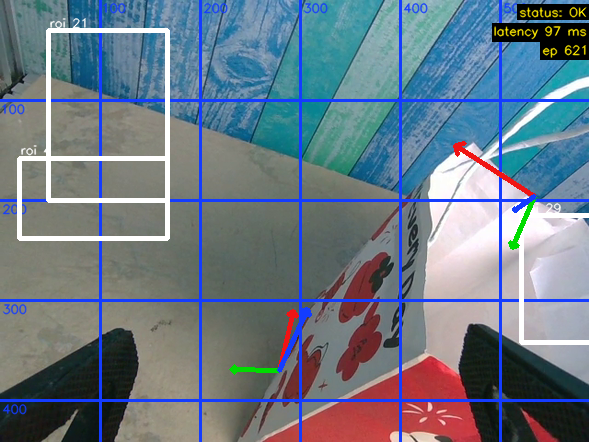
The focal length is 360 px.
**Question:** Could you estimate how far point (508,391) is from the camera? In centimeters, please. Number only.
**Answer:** 7.5

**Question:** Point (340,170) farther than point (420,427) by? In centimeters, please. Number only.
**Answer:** 49.6

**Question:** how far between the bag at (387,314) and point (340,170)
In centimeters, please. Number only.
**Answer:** 50.2

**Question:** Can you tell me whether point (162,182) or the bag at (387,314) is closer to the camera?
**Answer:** bag at (387,314)

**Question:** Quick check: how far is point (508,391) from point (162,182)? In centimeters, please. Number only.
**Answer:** 46.9

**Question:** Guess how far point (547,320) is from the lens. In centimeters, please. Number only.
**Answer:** 25.2

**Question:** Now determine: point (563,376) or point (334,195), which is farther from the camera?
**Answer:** point (334,195)

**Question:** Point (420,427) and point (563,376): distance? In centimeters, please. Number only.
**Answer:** 12.3

